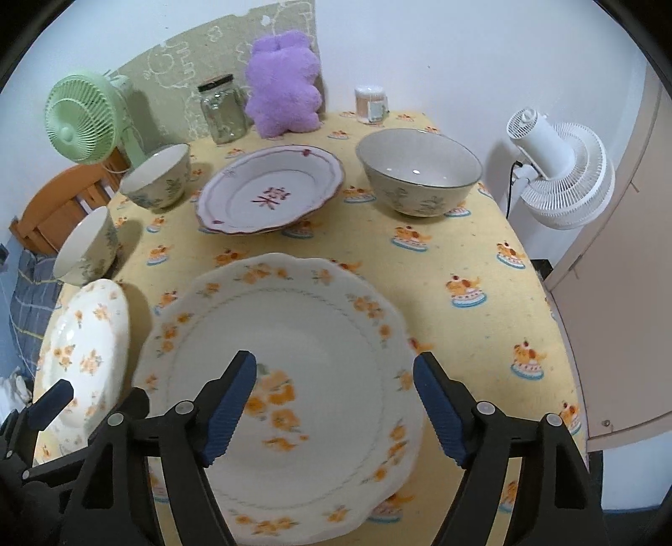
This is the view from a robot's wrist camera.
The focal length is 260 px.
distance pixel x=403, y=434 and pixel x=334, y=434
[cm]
~4.8 cm
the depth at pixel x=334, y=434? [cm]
It's roughly 15.4 cm from the lens.
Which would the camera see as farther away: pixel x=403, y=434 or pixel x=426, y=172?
It would be pixel x=426, y=172.
